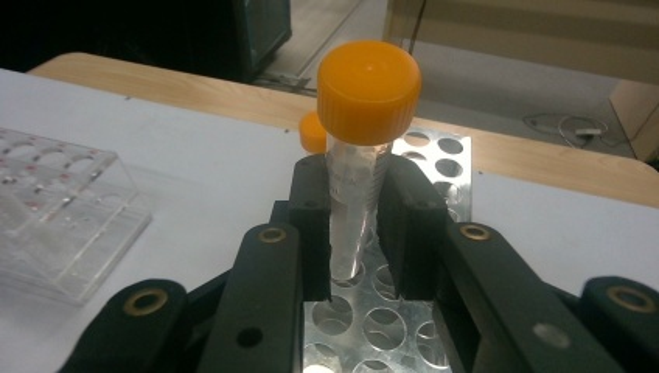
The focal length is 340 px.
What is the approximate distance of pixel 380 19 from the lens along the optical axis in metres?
2.45

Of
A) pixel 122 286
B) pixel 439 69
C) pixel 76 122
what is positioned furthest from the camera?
pixel 439 69

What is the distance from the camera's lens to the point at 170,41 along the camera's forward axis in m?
1.34

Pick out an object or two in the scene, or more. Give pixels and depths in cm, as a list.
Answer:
- orange cap [369, 92]: 5.4 cm
- metal rack [434, 156]: 23.1 cm

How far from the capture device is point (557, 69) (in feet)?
6.59

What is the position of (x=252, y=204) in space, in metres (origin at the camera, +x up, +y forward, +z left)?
(-0.016, 0.292, 0.066)

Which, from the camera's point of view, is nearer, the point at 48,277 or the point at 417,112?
the point at 48,277

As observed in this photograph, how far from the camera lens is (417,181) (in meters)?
0.09

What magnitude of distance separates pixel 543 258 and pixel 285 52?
1984mm

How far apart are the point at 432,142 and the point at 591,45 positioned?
1.35 m

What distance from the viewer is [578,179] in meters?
0.36

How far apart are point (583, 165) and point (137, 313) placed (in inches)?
17.80

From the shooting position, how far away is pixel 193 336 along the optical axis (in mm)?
61

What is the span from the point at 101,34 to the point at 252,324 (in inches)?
61.52

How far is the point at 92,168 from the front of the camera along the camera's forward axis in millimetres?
217

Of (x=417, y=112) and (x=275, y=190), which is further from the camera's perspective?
(x=417, y=112)

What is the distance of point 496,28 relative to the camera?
1.25 m

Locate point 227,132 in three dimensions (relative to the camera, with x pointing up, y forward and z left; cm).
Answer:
(5.7, 35.8, 10.7)
